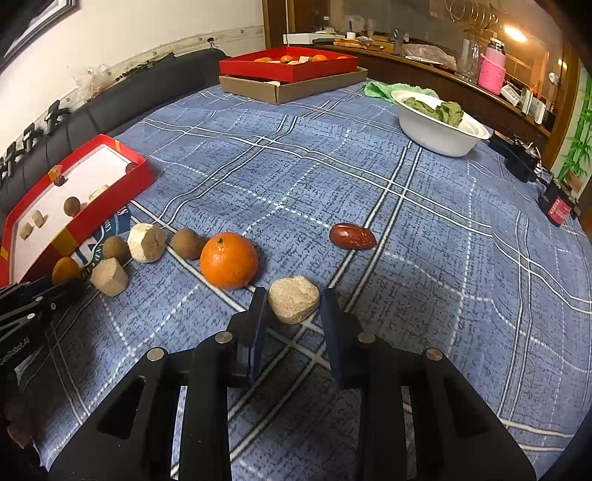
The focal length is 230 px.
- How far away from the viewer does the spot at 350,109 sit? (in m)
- Roughly 0.322 metres.
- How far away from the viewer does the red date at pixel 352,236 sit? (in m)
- Roughly 0.146 metres.
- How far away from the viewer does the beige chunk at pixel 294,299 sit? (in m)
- Roughly 0.115 metres.
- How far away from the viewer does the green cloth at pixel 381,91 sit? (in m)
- Roughly 0.370 metres.
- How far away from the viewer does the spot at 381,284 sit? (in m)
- Roughly 0.135 metres.
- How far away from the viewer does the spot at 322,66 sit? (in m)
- Roughly 0.349 metres.
